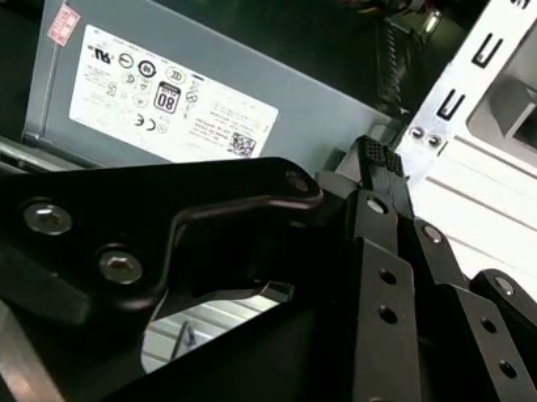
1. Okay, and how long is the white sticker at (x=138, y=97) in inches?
3.0
